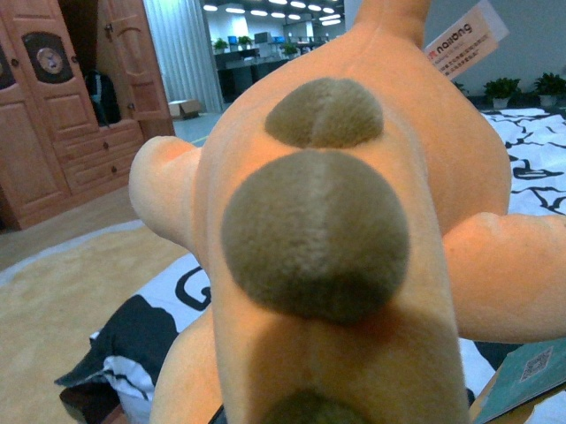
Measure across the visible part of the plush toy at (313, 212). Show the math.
Real span ~ 13.5 cm
Endpoints: (139, 214), (506, 210)
Span in pixels = sqrt((506 - 139)**2 + (214 - 210)**2) = 367 px
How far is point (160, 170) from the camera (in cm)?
13.4
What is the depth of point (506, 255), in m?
0.100
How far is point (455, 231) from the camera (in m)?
0.106
